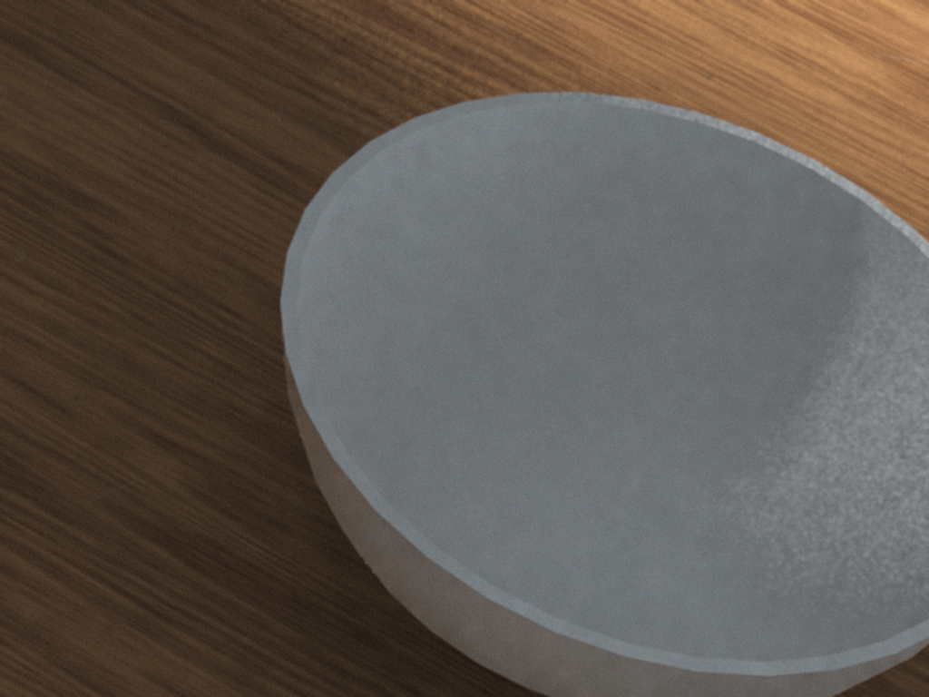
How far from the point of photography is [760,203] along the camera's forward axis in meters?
0.63

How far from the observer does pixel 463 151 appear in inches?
24.05

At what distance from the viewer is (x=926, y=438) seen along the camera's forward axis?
23.91 inches

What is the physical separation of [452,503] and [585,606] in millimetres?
33

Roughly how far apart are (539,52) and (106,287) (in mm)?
135

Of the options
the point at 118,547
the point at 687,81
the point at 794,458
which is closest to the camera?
the point at 118,547

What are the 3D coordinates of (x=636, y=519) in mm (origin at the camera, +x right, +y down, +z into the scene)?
(34, 34, 612)

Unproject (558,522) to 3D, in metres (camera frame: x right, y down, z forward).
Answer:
(0.018, 0.034, 0.606)

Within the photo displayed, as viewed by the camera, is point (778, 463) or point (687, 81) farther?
point (687, 81)

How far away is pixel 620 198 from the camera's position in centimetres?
62.9

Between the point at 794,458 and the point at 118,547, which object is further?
the point at 794,458

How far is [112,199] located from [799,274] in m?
0.14

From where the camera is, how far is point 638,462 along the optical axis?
2.042 feet

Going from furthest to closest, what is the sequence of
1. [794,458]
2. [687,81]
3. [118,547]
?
[687,81] > [794,458] > [118,547]

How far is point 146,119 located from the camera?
662 millimetres

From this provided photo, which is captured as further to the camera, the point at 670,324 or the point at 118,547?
the point at 670,324

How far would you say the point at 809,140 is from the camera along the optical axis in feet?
2.34

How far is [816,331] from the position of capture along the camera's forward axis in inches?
24.67

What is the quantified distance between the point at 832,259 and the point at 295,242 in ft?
0.39

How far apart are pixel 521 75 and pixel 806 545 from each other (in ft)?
0.48

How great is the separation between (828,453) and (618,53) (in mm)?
136

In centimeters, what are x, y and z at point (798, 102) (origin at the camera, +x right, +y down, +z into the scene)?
(7.7, -5.7, 72.1)

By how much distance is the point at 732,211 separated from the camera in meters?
0.63
